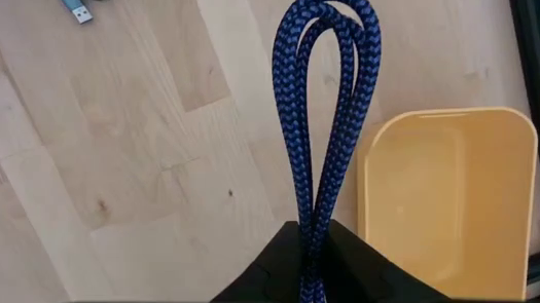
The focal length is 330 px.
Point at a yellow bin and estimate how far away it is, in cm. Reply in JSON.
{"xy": [452, 201], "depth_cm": 36.2}
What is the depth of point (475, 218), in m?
0.342
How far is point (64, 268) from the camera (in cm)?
34.4
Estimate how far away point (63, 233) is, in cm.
33.8
